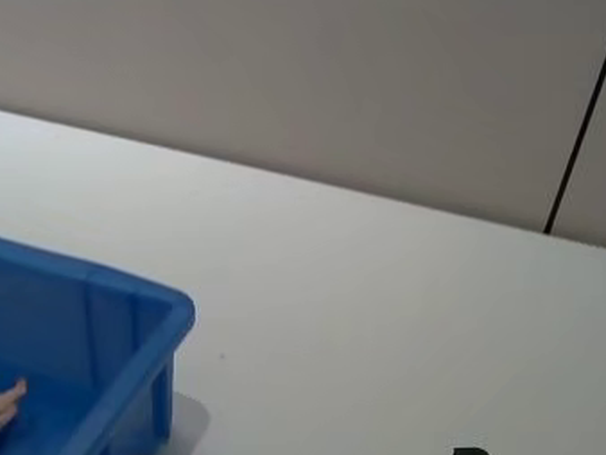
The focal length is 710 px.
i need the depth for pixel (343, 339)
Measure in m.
0.405
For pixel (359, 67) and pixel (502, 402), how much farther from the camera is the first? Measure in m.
0.142
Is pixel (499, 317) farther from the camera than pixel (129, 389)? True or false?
True
